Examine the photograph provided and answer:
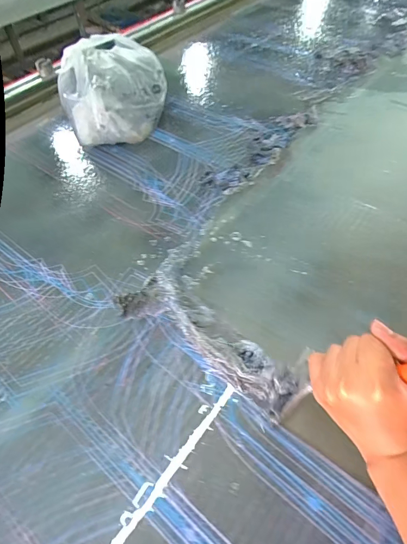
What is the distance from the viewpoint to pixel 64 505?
0.333m

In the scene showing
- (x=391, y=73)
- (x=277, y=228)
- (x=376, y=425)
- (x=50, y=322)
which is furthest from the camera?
(x=391, y=73)

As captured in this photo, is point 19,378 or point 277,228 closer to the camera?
point 19,378

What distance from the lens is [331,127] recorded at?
69.1cm

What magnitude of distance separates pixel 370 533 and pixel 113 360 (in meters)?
0.311

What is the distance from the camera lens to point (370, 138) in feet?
2.213

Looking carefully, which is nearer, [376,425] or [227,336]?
[376,425]

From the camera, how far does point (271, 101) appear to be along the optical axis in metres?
0.760

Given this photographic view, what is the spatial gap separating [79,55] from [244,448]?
28.88 inches

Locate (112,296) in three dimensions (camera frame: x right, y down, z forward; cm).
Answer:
(-12.6, 3.4, 47.6)

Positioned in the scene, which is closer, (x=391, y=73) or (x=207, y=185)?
(x=207, y=185)

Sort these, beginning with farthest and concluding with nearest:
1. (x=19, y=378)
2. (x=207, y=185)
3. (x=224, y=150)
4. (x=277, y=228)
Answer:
(x=224, y=150) → (x=207, y=185) → (x=277, y=228) → (x=19, y=378)

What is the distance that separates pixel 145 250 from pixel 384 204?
1.292ft

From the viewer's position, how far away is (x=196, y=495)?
0.331 metres

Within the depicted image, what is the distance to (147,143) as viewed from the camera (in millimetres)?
692

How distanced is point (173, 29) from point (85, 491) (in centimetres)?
117.6

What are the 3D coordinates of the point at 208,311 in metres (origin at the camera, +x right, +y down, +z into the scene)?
(0.006, 0.052, 0.450)

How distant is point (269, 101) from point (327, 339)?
57.3 cm

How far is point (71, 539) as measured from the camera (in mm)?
317

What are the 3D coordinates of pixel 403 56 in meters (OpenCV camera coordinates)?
(0.509, -0.548, 0.868)

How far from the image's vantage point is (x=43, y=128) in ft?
2.490

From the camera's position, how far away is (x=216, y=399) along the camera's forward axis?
0.383 m

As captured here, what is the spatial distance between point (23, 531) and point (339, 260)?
0.479 metres
